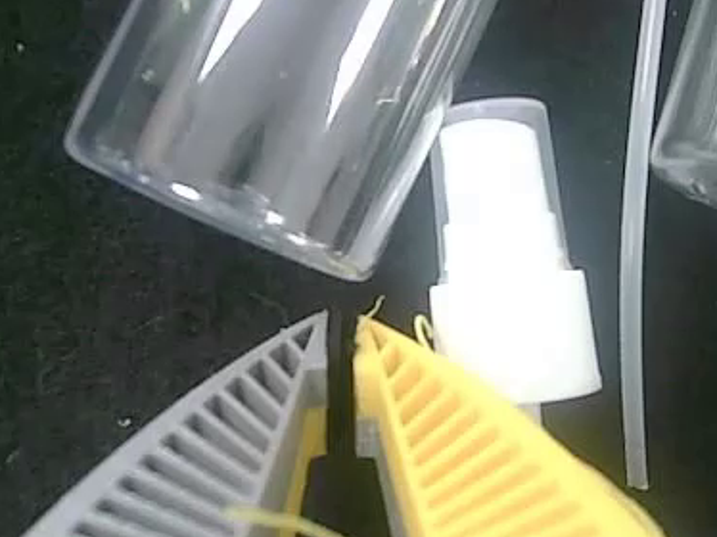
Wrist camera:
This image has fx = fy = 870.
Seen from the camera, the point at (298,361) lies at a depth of 12 centimeters.
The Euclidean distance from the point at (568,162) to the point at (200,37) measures 6 centimeters.
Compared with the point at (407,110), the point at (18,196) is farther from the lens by 2 centimeters.
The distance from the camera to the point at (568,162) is 14 centimeters.
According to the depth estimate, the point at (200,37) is 11 centimeters from the camera.
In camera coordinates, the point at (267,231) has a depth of 12 centimeters.
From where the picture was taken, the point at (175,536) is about 9 centimeters away.
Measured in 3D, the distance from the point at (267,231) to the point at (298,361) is 2 centimeters.
